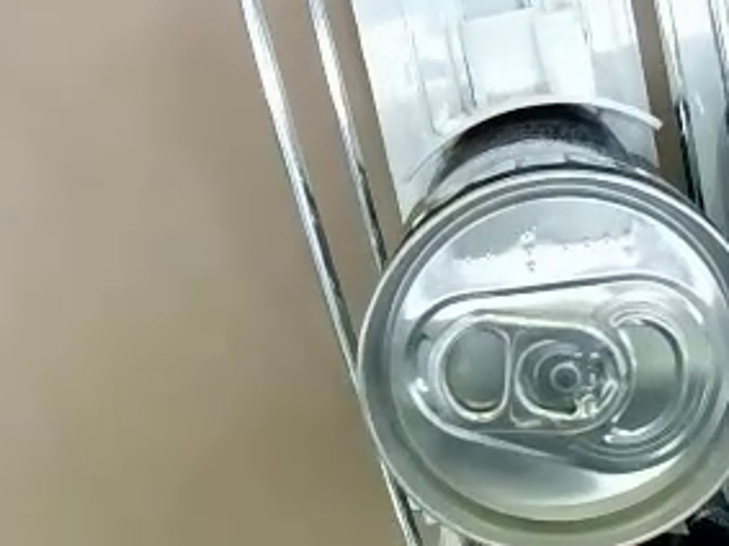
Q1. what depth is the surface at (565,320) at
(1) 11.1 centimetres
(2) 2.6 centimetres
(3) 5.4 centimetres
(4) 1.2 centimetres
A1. 1

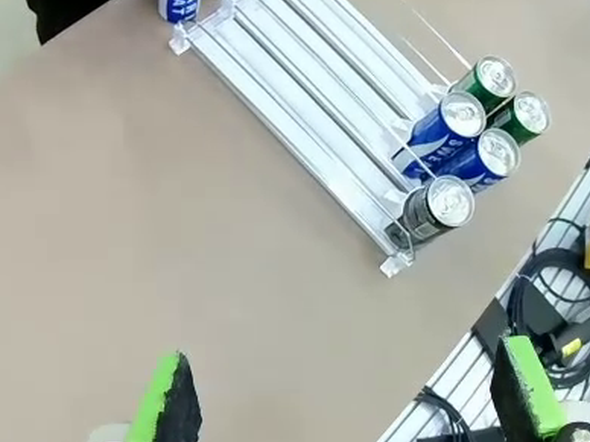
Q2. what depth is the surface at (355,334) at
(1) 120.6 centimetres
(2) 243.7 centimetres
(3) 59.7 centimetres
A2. 3

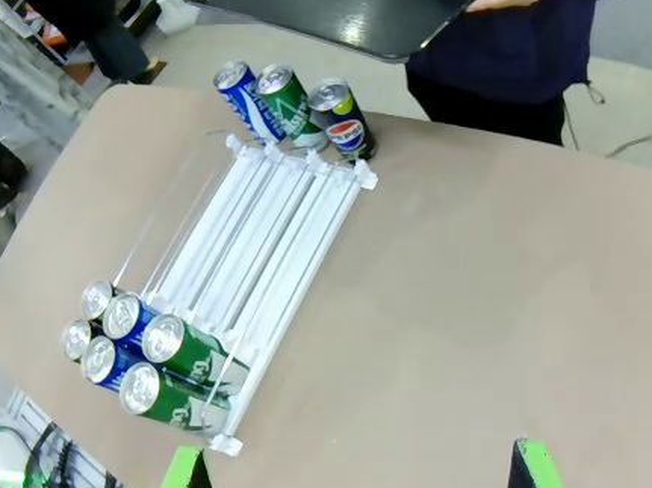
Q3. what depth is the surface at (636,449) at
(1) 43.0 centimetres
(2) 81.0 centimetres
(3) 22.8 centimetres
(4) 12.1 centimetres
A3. 1

